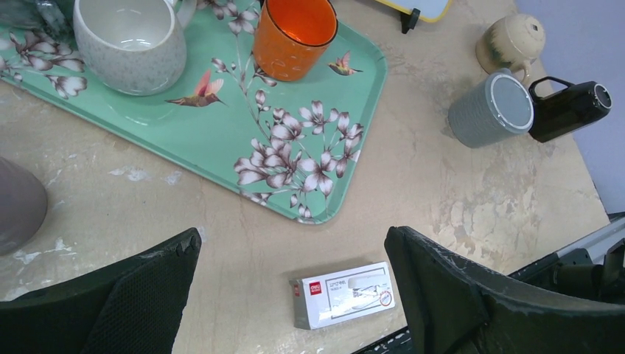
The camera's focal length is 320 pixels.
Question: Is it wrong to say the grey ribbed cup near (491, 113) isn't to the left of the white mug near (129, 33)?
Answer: no

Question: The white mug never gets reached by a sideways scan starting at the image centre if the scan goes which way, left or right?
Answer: right

